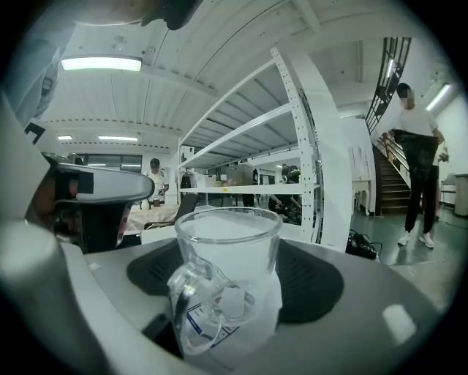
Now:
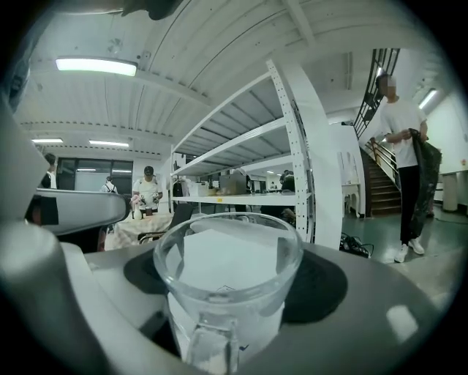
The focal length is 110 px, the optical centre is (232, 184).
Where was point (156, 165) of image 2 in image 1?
[165, 159]
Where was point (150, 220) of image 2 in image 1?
[157, 211]
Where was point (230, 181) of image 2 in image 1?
[237, 172]
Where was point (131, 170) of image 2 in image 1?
[140, 164]
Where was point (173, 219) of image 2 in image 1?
[179, 209]
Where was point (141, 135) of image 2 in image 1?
[149, 129]
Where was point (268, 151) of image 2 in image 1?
[275, 142]
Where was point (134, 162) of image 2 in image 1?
[143, 156]
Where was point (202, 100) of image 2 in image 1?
[209, 92]
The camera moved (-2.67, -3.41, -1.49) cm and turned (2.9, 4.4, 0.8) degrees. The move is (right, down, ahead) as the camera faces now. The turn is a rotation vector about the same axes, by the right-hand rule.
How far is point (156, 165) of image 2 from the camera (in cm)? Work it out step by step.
Same point in image 1: (165, 159)
Lens distortion: too large to triangulate
Depth by eye ≈ 432.5 cm
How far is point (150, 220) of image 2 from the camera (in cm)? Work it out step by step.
Same point in image 1: (157, 211)
Lens distortion: too large to triangulate
Depth by eye ≈ 118.7 cm
